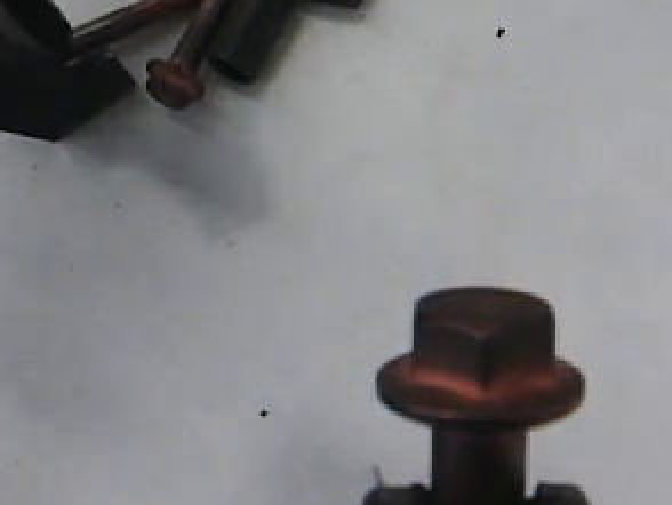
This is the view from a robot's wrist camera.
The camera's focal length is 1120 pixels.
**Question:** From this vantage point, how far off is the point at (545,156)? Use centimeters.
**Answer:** ~36.2 cm.

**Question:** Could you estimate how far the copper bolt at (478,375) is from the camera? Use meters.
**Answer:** ~0.100 m.

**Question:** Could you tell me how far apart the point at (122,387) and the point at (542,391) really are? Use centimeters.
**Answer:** ~27.5 cm.

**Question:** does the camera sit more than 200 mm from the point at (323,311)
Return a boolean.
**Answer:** True

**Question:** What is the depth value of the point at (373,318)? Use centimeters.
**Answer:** ~35.4 cm.

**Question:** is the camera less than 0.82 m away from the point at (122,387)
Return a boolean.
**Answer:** True

